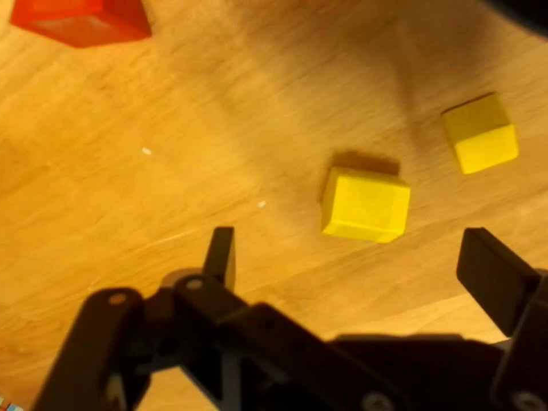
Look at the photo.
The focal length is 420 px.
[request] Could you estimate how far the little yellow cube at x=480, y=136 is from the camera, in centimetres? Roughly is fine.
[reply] Roughly 21 cm.
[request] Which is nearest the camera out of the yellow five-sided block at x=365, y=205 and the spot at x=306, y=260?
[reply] The yellow five-sided block at x=365, y=205.
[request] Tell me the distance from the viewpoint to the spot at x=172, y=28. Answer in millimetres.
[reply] The spot at x=172, y=28 sits about 203 mm away.
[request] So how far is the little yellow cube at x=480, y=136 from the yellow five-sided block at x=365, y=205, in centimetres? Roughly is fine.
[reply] That's roughly 7 cm.
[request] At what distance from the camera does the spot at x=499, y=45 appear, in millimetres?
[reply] About 198 mm from the camera.
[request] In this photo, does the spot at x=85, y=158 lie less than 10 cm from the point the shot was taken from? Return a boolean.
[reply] False
